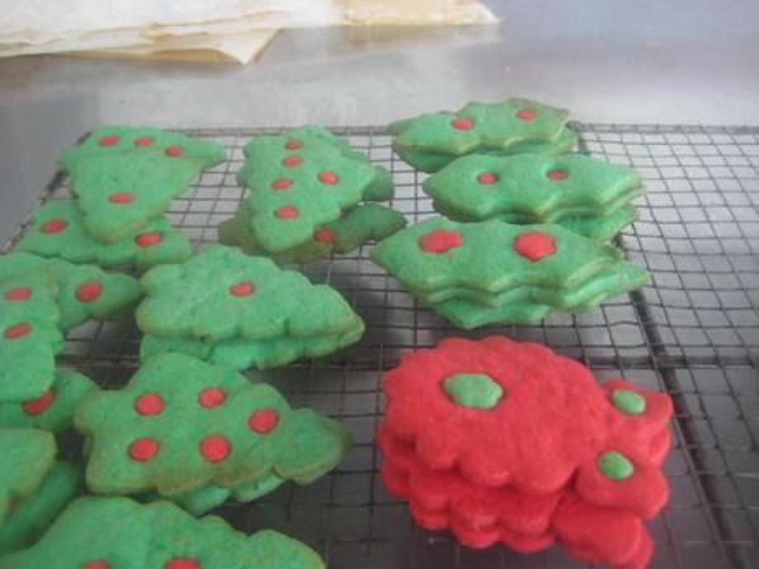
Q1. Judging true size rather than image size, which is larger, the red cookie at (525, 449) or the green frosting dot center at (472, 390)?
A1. The red cookie

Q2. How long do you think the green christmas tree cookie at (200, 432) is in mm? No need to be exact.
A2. 76mm

